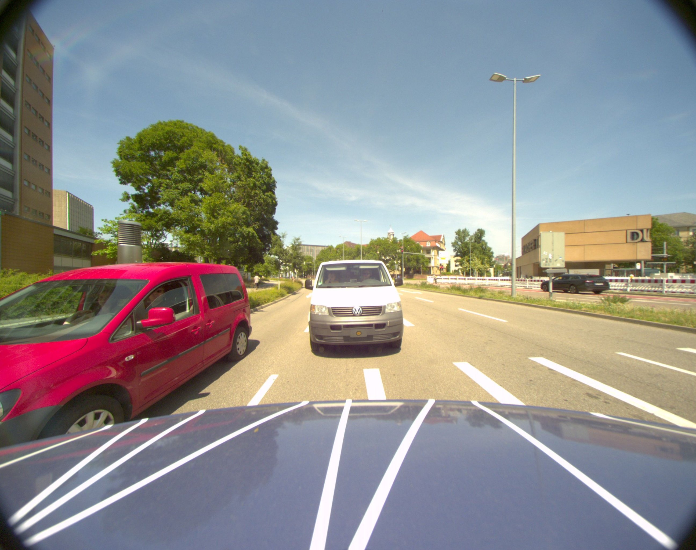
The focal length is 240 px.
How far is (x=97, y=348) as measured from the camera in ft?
6.99

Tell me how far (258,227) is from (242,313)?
84.4 feet

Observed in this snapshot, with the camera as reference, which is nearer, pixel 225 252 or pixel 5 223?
pixel 225 252

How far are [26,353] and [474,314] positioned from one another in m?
11.0

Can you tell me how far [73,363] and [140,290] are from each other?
100 cm

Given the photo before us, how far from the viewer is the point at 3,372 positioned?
1859 mm

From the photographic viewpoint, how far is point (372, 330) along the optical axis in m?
4.27

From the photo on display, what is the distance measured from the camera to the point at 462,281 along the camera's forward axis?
3857 cm

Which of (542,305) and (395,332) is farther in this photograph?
(542,305)

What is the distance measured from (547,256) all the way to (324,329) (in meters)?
11.7

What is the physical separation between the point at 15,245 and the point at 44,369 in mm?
21571

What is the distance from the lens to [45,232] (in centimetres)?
1675

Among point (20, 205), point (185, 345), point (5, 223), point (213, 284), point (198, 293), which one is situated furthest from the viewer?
point (20, 205)

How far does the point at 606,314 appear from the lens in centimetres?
802

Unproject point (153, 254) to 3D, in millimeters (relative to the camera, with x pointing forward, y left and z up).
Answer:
(32311, 25839, 3121)

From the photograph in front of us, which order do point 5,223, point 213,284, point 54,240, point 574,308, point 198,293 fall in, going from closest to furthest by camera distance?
point 198,293
point 213,284
point 574,308
point 5,223
point 54,240

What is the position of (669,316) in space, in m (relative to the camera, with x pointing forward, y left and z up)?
(7.68, -10.05, -1.21)

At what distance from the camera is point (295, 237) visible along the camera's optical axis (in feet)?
107

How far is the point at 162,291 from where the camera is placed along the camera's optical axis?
297 cm

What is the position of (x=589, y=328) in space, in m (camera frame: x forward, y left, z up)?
(6.84, -6.71, -1.42)

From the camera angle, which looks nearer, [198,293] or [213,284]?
[198,293]

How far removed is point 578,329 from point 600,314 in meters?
3.40

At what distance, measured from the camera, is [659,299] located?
1417cm
